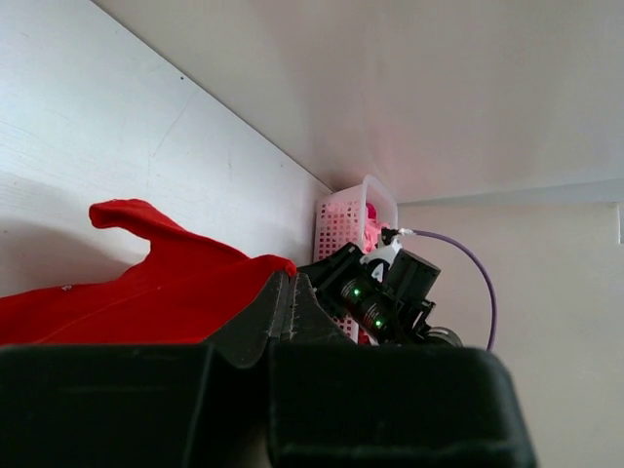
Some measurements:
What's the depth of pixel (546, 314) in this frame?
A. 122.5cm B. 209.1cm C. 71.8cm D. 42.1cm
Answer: C
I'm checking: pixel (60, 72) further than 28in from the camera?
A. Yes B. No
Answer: B
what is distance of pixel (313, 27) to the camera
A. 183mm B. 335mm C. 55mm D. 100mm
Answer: B
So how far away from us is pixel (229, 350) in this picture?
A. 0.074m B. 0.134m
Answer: A
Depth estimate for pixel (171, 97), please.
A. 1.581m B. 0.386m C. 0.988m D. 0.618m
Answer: B
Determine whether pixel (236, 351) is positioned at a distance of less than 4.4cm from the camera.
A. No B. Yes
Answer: A
